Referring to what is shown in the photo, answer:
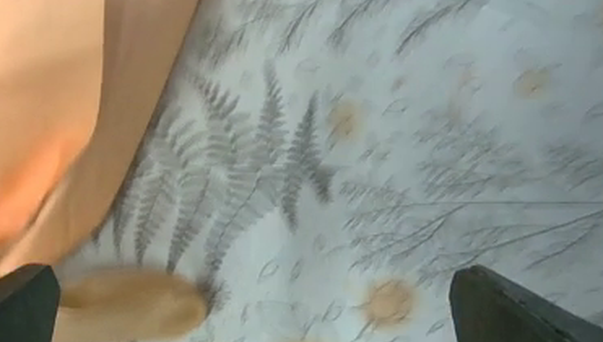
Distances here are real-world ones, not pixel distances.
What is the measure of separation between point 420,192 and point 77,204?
0.151 meters

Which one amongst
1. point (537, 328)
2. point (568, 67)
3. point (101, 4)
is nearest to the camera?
point (537, 328)

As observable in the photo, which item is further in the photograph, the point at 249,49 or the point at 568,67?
the point at 249,49

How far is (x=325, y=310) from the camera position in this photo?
1.009 feet

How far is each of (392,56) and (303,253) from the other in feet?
0.310

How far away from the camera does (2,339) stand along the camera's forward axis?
11.5 cm

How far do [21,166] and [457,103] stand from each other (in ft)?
0.617

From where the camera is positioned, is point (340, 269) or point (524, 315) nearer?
point (524, 315)

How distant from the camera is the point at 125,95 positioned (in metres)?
0.300

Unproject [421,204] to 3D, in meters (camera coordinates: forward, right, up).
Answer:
(0.300, 0.050, -0.014)

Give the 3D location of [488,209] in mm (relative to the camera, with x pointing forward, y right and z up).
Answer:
(292, 76, -16)

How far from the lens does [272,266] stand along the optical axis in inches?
12.49

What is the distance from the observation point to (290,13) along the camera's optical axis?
12.84 inches

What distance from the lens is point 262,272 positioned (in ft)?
1.043

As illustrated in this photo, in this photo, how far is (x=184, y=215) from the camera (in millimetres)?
332

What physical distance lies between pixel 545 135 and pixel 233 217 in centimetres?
13.9

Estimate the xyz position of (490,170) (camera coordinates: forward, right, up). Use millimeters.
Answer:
(293, 77, 0)

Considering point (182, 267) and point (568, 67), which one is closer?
point (568, 67)

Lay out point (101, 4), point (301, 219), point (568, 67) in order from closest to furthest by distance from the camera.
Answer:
point (101, 4) < point (568, 67) < point (301, 219)

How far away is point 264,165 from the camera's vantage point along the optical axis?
12.71 inches

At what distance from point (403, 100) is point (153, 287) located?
0.463 feet

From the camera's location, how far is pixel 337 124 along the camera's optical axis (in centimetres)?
31.5

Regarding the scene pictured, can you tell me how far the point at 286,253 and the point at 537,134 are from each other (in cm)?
11.7
